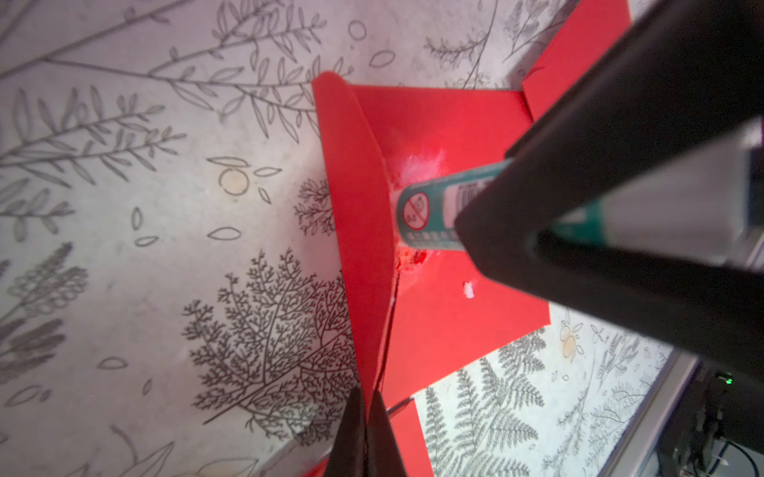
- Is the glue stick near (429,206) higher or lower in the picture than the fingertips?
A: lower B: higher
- B
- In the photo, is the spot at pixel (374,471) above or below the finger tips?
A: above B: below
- B
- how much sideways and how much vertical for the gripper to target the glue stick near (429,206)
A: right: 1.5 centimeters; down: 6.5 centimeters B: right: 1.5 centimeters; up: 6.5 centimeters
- B
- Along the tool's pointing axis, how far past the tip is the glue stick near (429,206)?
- 0.7 centimeters.
